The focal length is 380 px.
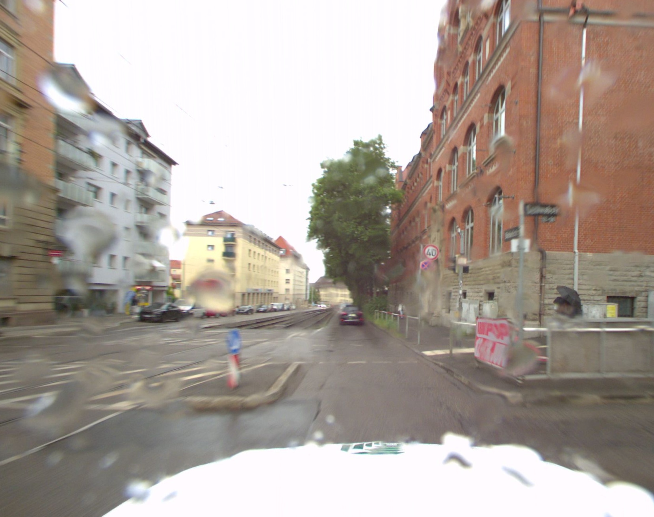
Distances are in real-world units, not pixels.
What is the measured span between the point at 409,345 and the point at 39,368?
10493 millimetres

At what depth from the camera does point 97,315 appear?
33.7m

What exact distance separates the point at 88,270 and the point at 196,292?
42.9 meters

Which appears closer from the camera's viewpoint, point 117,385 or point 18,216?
point 117,385

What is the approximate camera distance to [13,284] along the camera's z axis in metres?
21.9

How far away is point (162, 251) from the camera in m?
42.5

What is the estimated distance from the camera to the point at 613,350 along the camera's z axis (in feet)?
18.8

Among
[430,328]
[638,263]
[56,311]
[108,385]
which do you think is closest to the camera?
[108,385]

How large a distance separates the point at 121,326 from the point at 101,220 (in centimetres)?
1214

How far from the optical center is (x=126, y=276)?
3846cm

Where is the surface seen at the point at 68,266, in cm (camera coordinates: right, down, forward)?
(-1802, 76, 2930)

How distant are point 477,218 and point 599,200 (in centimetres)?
531

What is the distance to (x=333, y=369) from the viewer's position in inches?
336

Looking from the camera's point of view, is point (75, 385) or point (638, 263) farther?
point (638, 263)

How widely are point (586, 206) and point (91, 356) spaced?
16.7 m

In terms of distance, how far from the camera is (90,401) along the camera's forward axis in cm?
598

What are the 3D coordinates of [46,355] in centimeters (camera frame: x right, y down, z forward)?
(-756, 268, 1110)

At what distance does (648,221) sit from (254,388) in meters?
15.2

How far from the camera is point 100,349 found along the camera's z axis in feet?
40.7

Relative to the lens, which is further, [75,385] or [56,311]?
[56,311]

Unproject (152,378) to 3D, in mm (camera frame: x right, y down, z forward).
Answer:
(-3340, 2316, 7628)

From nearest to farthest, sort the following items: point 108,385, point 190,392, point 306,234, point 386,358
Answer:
point 190,392, point 108,385, point 386,358, point 306,234

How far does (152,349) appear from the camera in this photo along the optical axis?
491 inches
